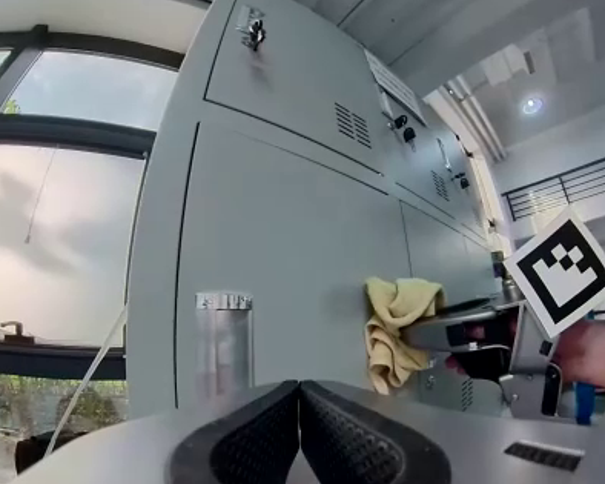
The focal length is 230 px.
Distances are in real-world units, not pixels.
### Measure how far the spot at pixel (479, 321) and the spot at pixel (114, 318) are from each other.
roughly 903mm

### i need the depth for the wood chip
I can't spot any wood chip.

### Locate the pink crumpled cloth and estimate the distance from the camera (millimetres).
There isn't a pink crumpled cloth in this view.

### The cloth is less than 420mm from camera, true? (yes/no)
yes

